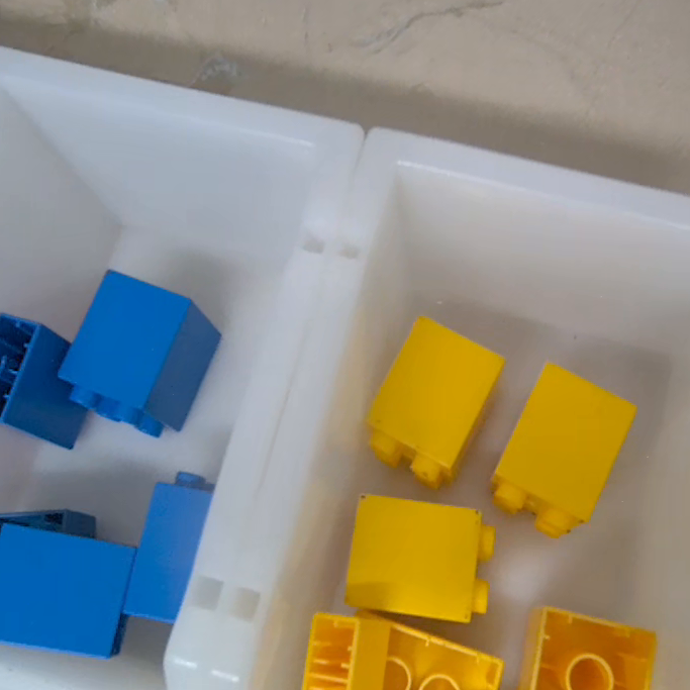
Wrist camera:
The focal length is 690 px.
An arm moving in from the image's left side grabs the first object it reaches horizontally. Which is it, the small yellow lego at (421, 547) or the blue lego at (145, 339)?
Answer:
the blue lego
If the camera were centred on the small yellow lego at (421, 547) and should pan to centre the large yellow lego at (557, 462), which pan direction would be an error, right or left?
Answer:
left
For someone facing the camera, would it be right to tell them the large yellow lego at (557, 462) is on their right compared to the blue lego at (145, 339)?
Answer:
no
